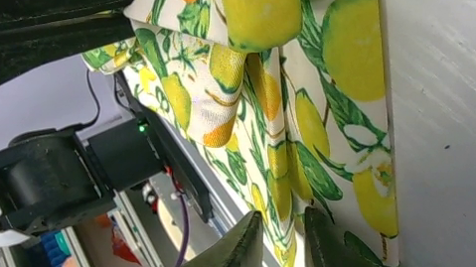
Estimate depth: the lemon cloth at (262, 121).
131 mm.

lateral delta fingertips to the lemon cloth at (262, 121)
Left 6 mm.

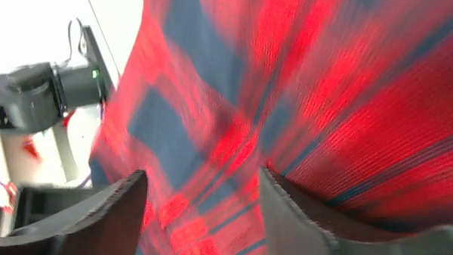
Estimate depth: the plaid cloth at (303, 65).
108 mm.

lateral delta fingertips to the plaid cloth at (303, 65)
Right 38 mm.

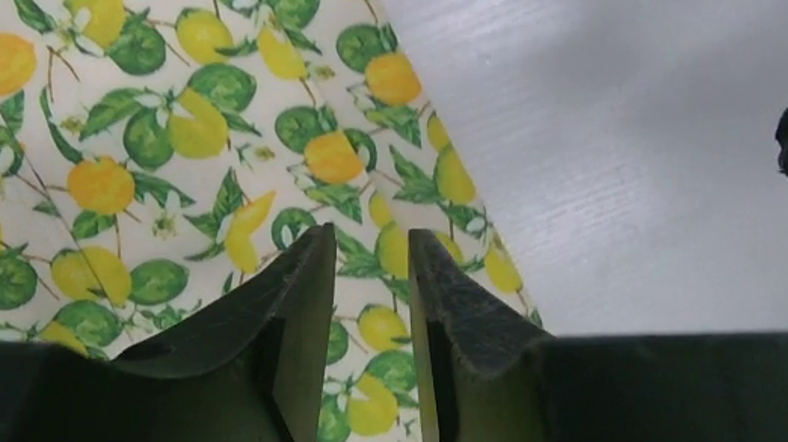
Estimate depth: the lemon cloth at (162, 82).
218 mm.

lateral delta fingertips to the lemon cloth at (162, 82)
Left 79 mm.

